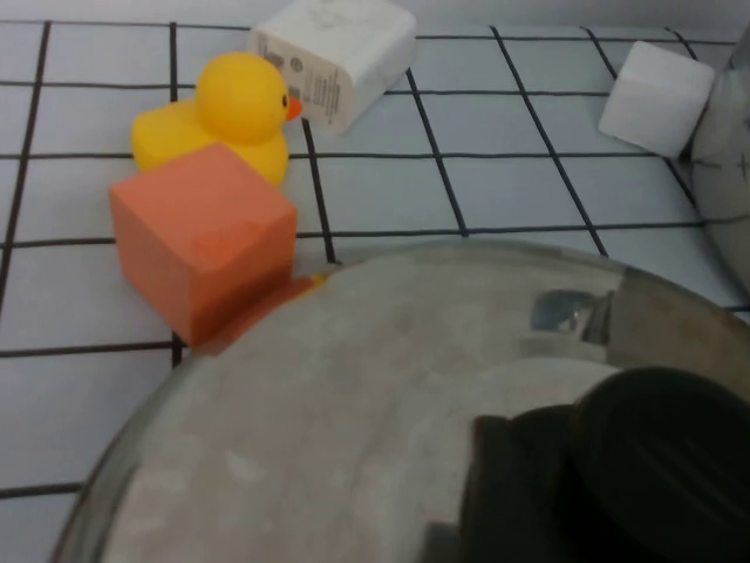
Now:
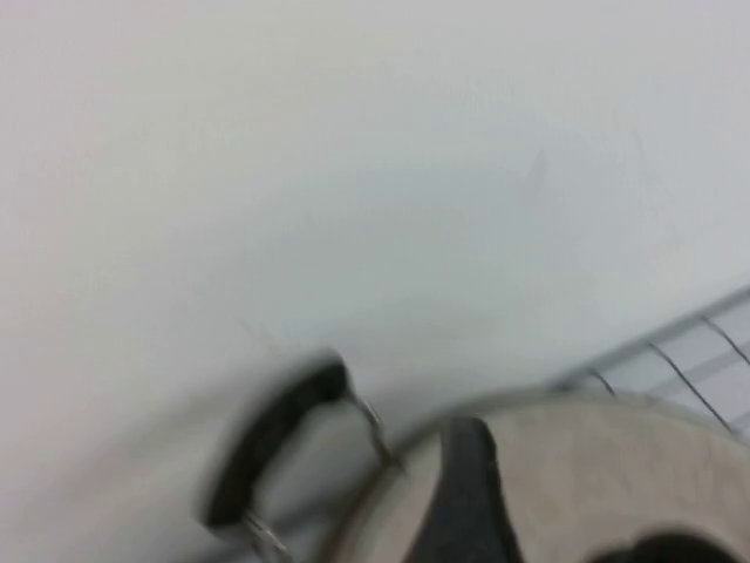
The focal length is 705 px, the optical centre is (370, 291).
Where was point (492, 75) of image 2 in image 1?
out of view
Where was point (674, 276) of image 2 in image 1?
out of view
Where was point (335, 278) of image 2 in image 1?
out of view
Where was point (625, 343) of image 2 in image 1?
out of view
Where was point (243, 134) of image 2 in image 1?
out of view
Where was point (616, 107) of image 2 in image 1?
out of view
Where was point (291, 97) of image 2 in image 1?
out of view
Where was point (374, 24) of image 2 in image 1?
out of view
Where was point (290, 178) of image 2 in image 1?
out of view
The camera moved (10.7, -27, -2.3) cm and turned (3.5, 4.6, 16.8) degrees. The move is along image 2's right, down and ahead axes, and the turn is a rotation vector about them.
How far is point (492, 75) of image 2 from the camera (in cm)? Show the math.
Same point in image 1: out of view, so can't triangulate
Depth by eye ~ 29.6 cm
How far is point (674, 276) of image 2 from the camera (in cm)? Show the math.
Same point in image 1: out of view, so can't triangulate
Depth by eye ~ 46.0 cm
